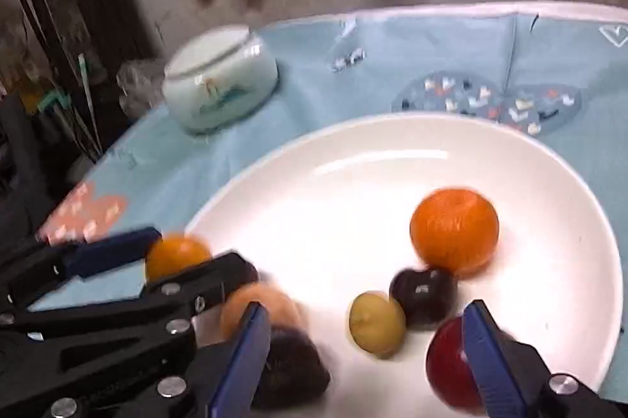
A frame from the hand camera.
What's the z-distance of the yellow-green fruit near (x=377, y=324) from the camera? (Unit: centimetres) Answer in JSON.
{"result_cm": 16.8}
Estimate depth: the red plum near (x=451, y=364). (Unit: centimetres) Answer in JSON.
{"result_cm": 13.9}
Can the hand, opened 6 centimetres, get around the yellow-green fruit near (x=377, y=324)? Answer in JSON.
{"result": true}
